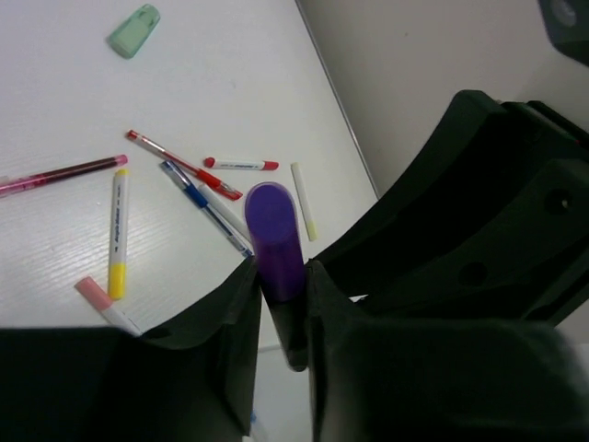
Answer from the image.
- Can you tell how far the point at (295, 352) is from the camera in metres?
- 0.148 m.
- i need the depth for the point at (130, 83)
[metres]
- 0.380 m.
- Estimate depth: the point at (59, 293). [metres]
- 0.287 m.
